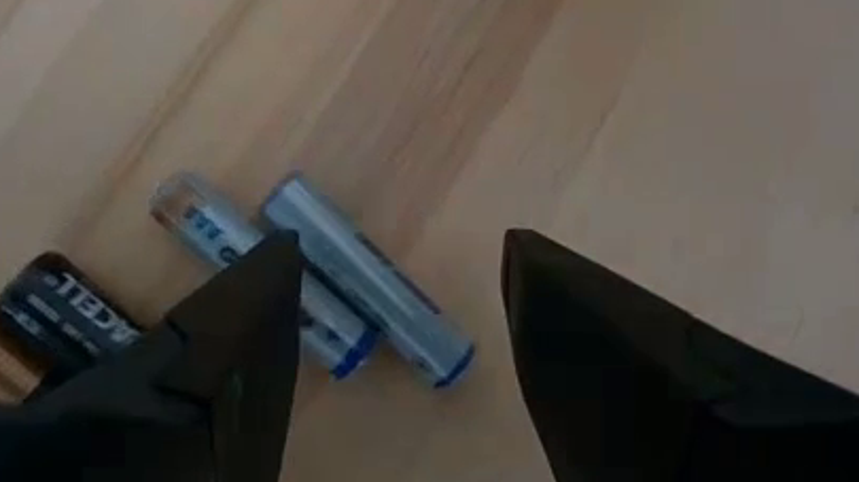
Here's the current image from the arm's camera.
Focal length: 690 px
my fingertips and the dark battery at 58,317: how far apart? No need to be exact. 5 cm.
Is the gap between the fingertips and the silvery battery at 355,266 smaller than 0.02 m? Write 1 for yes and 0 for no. 1
